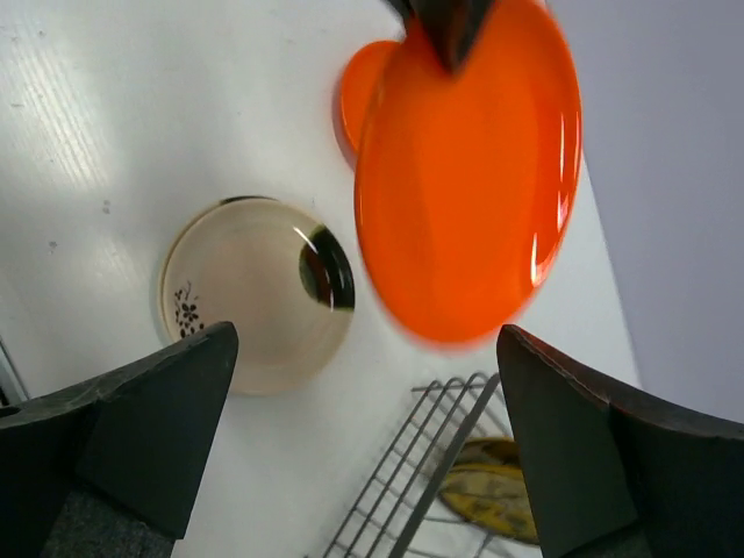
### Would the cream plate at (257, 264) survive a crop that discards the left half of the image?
No.

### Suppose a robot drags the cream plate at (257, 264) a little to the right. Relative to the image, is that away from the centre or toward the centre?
Toward the centre.

